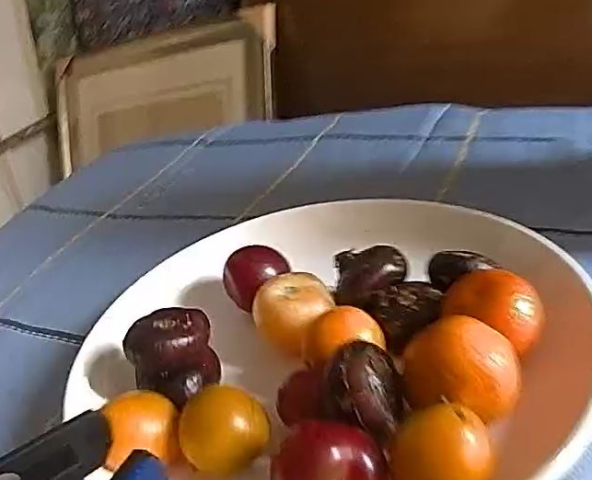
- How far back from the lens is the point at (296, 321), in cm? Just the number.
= 27.0
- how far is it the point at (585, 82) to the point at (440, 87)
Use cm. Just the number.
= 29.7
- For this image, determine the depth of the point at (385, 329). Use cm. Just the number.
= 26.3
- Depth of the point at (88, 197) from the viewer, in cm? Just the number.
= 58.7
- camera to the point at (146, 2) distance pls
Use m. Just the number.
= 1.391
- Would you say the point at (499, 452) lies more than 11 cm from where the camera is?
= yep
